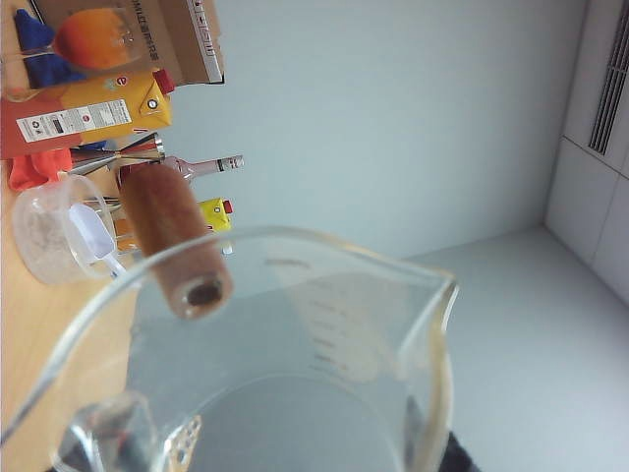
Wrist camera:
From the lens, the spot at (408,59) is about 1.9m away.
The spot at (596,64) appears at a camera distance of 2.0m.
The depth at the spot at (213,40) is 0.9m.
In this image, the depth of the spot at (249,164) is roughly 2.0m.
Judging by eye, the spot at (514,266) is 2.4m from the camera.
